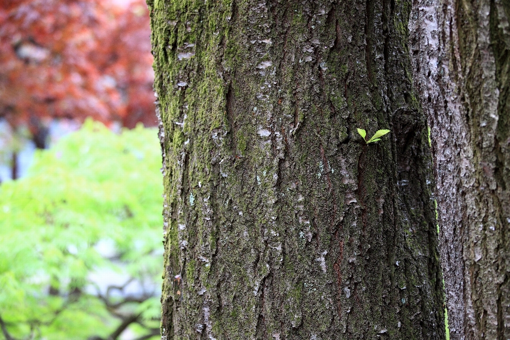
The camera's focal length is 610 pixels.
Quick one: depth of the small green sprout at (374, 136), in inches? A rough figure will do. 35
